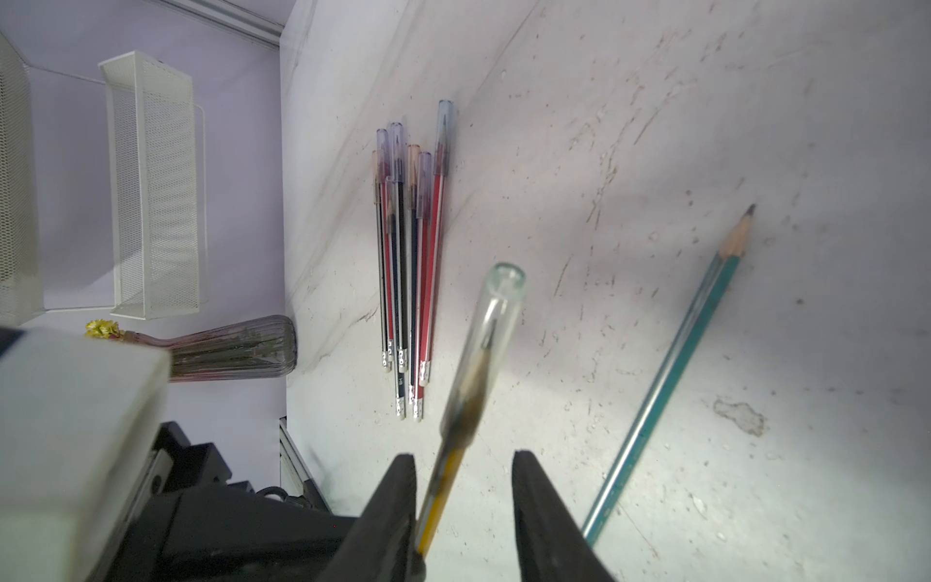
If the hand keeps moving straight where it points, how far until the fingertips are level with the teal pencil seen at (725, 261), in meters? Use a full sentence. The forward distance from the fingertips along the tool axis to the teal pencil seen at (725, 261) is 0.043 m.
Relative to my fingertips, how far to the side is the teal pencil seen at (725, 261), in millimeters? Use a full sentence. I need to move sideways to line up with the teal pencil seen at (725, 261), and the move is 92 mm right.
